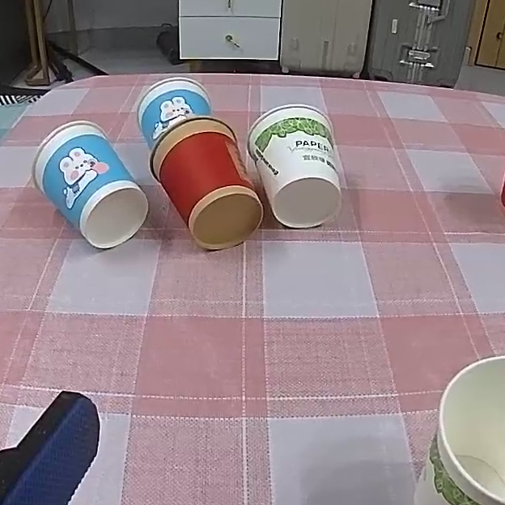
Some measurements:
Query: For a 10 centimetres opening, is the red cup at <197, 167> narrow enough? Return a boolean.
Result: True
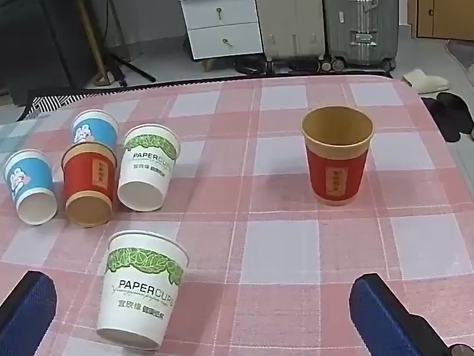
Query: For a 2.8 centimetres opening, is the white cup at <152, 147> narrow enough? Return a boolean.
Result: False
